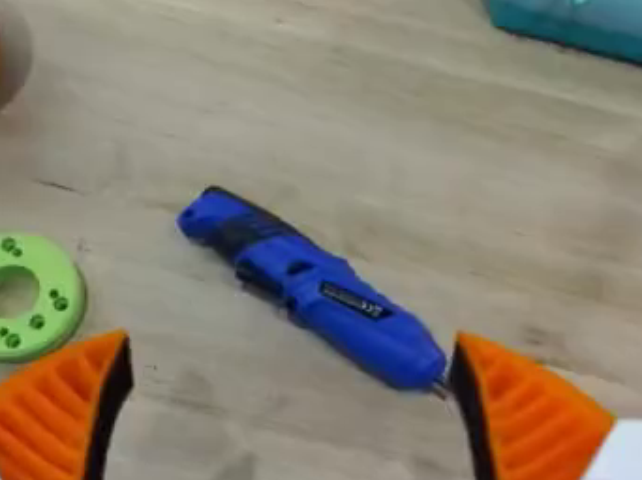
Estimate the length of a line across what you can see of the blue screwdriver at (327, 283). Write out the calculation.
Actual size ≈ 5.4 cm
Endpoints: (298, 323), (346, 260)
Size in pixels = sqrt((346 - 298)^2 + (323 - 260)^2) = 79 px
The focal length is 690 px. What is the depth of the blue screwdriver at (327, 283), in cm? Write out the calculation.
Depth = focal length * actual size / size in pixels = 690 * 5.4 / 79 = 47.2 cm
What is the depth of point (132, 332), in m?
0.482
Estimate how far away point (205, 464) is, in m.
0.457
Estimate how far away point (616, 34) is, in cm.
55.6
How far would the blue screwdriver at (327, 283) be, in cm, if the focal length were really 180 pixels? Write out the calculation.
Depth = focal length * actual size / size in pixels = 180 * 5.4 / 79 = 12.3 cm
